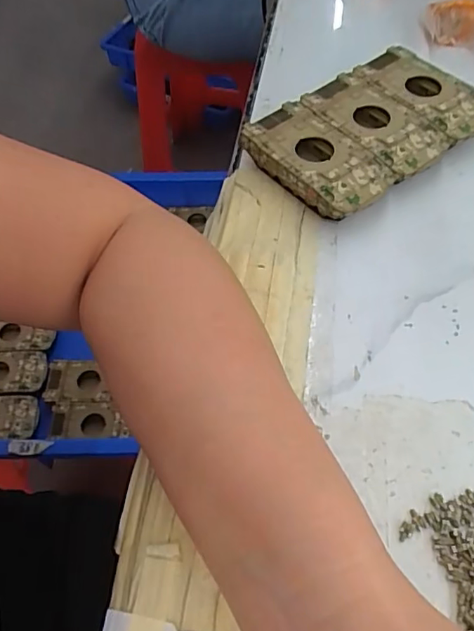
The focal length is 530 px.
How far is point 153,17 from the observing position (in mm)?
853

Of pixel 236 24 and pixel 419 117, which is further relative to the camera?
pixel 236 24

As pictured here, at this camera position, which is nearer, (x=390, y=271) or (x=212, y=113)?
(x=390, y=271)

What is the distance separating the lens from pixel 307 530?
15.7 cm

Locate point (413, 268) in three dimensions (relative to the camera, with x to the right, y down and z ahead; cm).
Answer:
(10.2, -2.7, 30.5)

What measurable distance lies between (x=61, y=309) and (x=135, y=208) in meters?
0.06

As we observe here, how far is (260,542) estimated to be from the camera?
0.16 metres

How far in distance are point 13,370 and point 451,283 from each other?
1.564 feet

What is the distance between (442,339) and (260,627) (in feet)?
0.60

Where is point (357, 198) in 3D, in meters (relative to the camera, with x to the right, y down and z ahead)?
(0.071, -0.070, 0.312)

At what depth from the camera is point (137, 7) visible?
0.88 m

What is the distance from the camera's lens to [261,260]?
30.8 centimetres

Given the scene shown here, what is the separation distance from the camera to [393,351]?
281mm

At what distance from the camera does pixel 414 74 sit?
0.37 metres

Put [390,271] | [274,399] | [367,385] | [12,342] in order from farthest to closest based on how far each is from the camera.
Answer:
[12,342] > [390,271] > [367,385] > [274,399]

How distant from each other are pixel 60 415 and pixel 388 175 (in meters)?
0.41

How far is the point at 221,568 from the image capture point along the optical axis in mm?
176

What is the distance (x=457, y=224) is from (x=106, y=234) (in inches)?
8.25

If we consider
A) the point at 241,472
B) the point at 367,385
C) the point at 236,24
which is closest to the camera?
the point at 241,472

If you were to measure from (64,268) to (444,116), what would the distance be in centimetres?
26.0

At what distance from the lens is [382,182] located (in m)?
0.32

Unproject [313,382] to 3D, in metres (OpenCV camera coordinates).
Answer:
(0.040, 0.035, 0.275)
